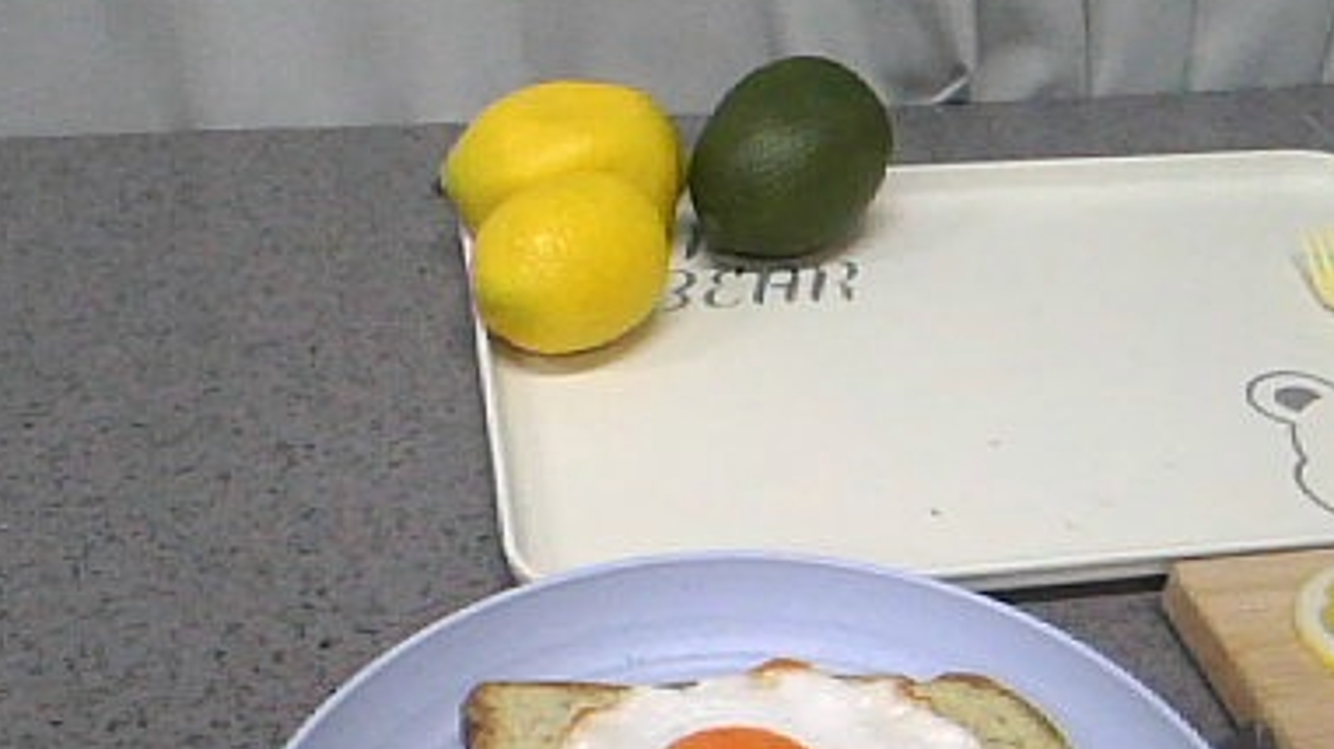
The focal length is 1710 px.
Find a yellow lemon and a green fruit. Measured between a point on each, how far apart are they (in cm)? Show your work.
Yellow lemon: at (572, 260), depth ≈ 55.1 cm
Green fruit: at (789, 155), depth ≈ 60.6 cm
Offset in the image plane ≈ 8.5 cm
Depth offset = 60.6 − 55.1 = 5.5 cm
Distance = √(offset in the image plane² + depth offset²) = √(8.5² + 5.5²) = 10.1 cm
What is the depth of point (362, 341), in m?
0.587
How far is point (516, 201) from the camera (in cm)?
56.6
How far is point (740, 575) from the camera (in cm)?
44.5
